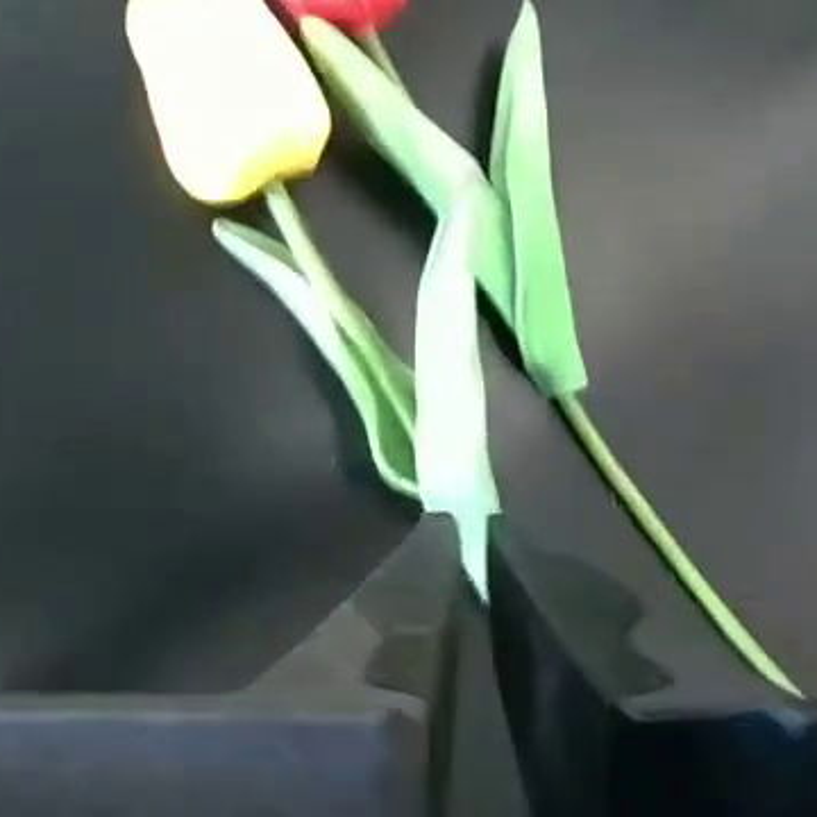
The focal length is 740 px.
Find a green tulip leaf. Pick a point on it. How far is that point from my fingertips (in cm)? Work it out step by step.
Where the fingertips would meet: at (476, 544), depth ~ 11.0 cm
Green tulip leaf: at (520, 166), depth ~ 18.4 cm
Ahead = object depth - fingertip depth = 18.4 - 11.0 = 7.4 cm
Right of the fingertips ~ 1.8 cm
Down from the fingertips ~ -8.1 cm
Straight-line distance = sqrt(ahead**2 + right**2 + down**2) = sqrt(7.4**2 + 1.8**2 + (-8.1)**2) = 11.1 cm
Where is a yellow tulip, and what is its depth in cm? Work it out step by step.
Pixel: (237, 103)
Edges: (152, 111), (307, 64)
Apparent size = sqrt((307 - 152)**2 + (111 - 64)**2) = 162 px
Real size ~ 3.4 cm
Depth = focal length * real size / apparent size = 740 * 3.4 / 162 = 15.5 cm
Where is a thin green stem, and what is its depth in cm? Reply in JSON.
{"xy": [645, 518], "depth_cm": 20.7}
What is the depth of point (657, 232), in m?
0.212
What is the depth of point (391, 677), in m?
0.060
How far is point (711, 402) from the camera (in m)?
0.216
